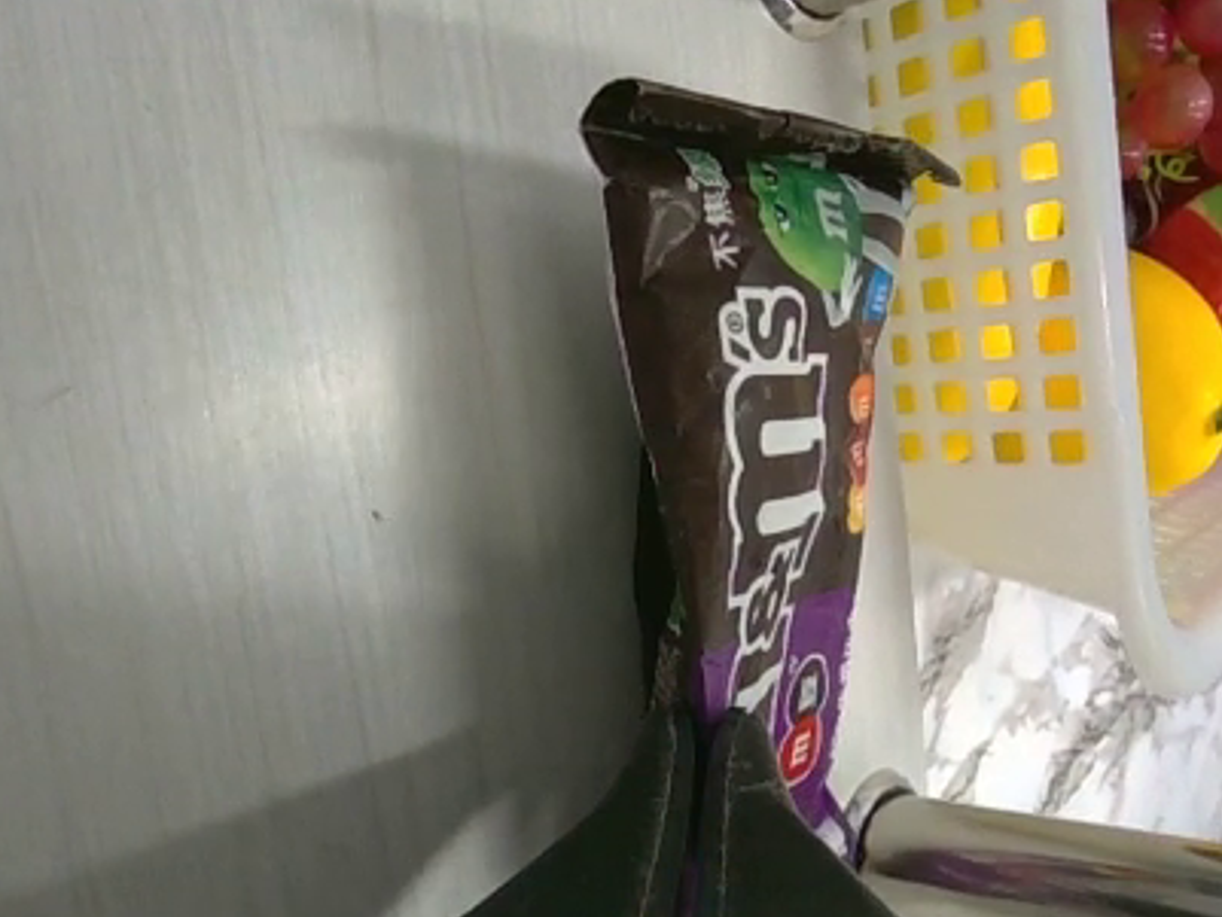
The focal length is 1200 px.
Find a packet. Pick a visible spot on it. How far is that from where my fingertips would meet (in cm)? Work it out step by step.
Where the fingertips would meet: at (709, 735), depth ~ 14.9 cm
Packet: at (757, 220), depth ~ 14.0 cm
Forward = object depth - fingertip depth = 14.0 - 14.9 = -0.9 cm
Right of the fingertips ~ 0.6 cm
Down from the fingertips ~ -6.1 cm
Distance = sqrt(forward**2 + right**2 + down**2) = sqrt((-0.9)**2 + 0.6**2 + (-6.1)**2) = 6.2 cm
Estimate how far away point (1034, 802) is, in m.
0.43
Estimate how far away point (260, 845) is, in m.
0.12
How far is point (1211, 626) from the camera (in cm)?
25.0
